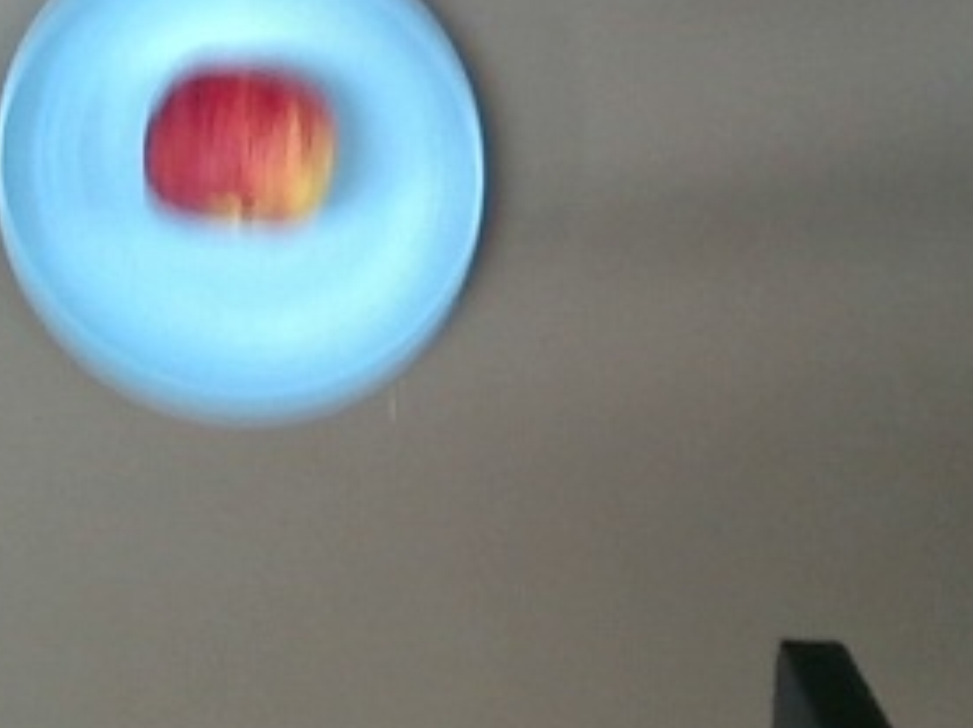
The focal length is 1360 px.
Which direction of camera yaw, right or left, would take the blue plate located at 208,316 farther from the middle of the image?
right
If the apple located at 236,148 were nudged away from the picture's centre line, which way would it travel, left or right?
left
If the robot shifts sideways to the camera's right, does it go toward or away from the apple?
away from
If told to leave out the narrower object, which of the apple or the blue plate located at 208,316 would you keep?
the blue plate
